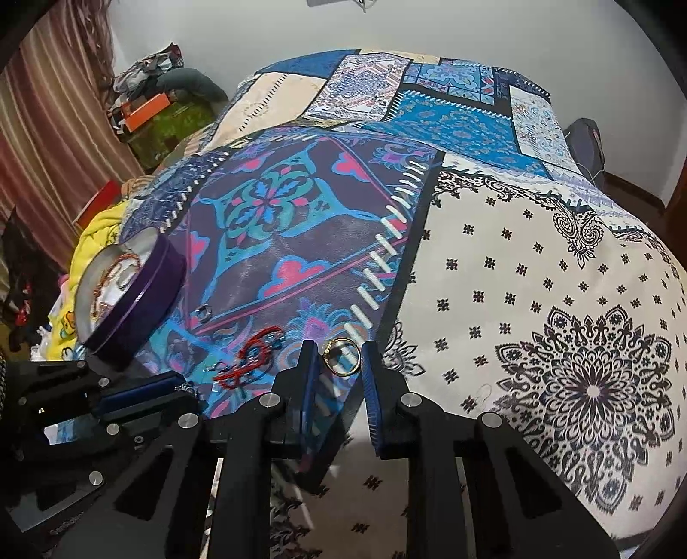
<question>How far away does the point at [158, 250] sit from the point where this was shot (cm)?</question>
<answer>Approximately 14.4 cm</answer>
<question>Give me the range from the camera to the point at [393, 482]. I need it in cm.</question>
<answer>Approximately 8.7 cm</answer>
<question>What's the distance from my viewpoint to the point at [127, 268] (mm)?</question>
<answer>Approximately 153 mm</answer>
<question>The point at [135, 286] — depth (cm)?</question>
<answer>Approximately 12.8 cm</answer>
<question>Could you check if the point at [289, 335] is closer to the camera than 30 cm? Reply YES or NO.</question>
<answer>YES</answer>
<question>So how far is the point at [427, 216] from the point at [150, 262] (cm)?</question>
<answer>Approximately 17.1 cm</answer>
